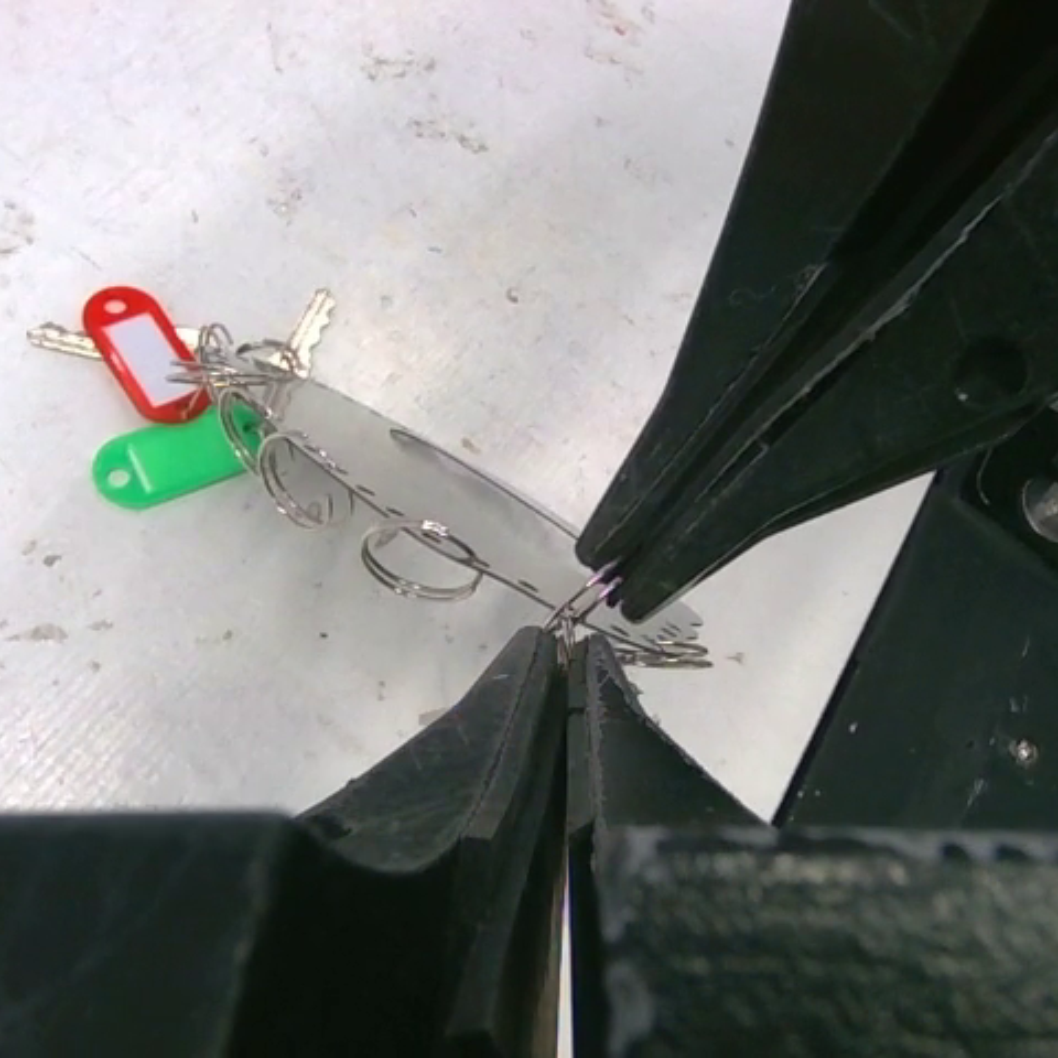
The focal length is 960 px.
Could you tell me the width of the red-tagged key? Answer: 2.1 cm.
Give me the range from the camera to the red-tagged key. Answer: 28.4 cm.
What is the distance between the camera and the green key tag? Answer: 27.3 cm.
